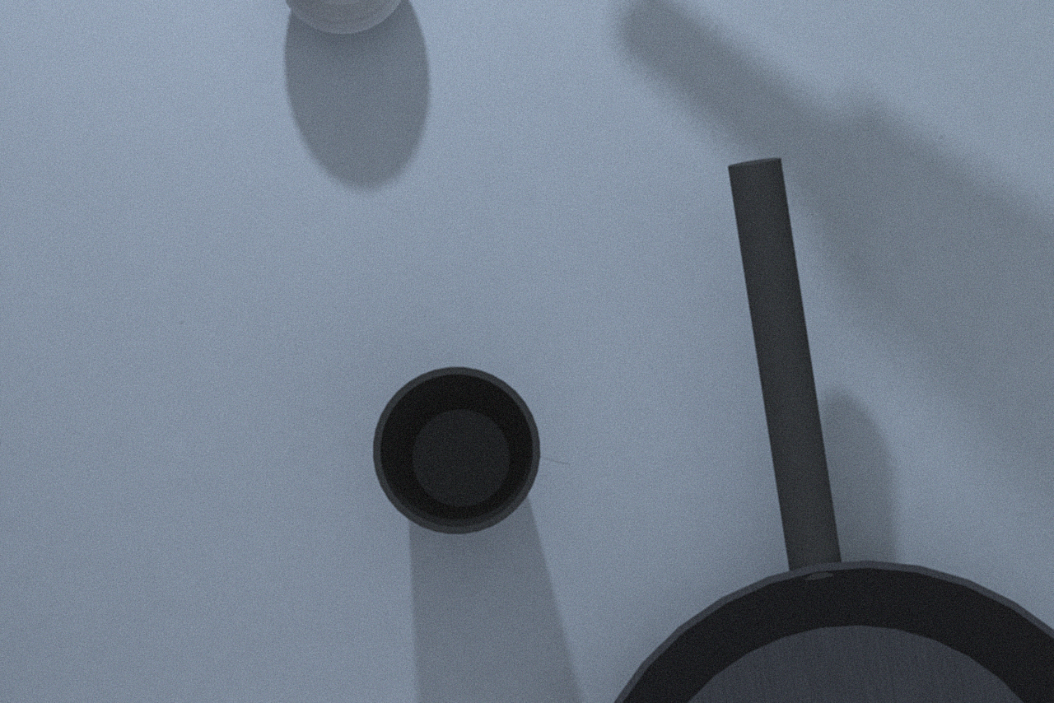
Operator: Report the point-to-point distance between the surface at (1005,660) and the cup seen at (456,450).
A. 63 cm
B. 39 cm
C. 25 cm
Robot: C
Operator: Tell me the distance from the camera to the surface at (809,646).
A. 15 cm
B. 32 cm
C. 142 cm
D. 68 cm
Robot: C
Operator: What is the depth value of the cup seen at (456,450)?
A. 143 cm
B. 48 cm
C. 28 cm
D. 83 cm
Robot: A
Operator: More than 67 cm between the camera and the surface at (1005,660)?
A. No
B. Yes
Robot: B
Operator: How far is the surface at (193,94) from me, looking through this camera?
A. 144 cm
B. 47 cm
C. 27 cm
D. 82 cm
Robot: A
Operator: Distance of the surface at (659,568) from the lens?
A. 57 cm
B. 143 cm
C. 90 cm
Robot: B
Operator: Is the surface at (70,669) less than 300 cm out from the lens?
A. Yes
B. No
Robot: A
